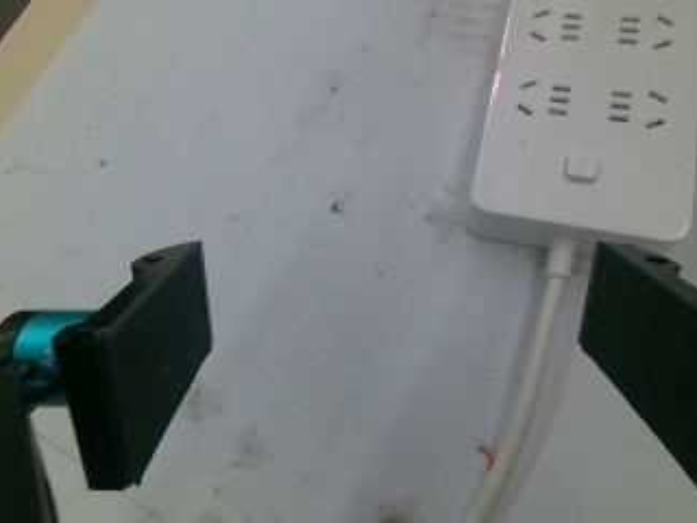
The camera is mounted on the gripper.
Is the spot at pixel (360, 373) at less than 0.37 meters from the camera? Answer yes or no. Yes
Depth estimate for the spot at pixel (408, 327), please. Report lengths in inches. The depth is 8.7 inches.
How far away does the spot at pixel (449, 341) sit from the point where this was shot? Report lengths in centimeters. Depth: 21.4 centimeters.
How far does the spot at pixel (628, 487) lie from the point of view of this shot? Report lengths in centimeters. Close to 18.2 centimeters.
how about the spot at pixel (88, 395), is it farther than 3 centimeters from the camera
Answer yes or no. Yes
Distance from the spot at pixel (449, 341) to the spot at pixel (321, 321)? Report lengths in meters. Somewhere around 0.061 meters.
